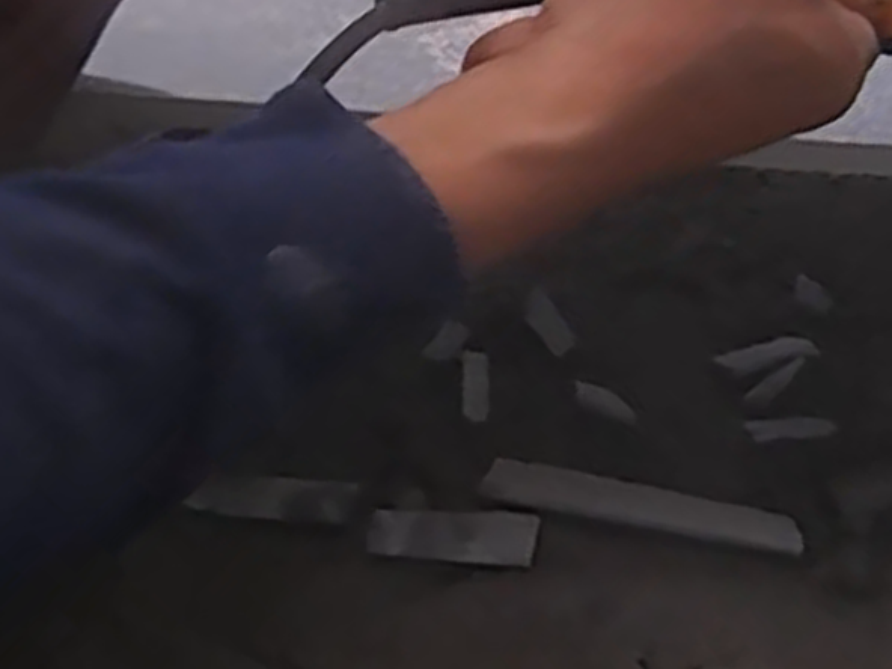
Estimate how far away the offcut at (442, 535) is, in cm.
55.8
